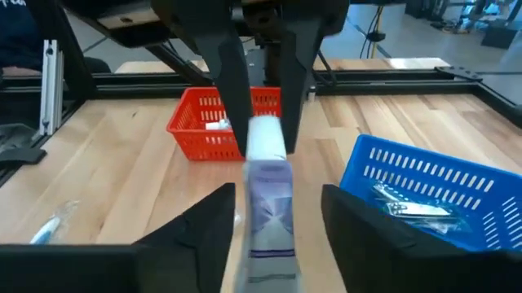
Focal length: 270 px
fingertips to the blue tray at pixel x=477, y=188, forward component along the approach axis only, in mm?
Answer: 140 millimetres in the pointing direction.
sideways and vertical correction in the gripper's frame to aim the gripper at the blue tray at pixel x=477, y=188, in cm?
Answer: Move 21.1 centimetres right and 7.7 centimetres down.
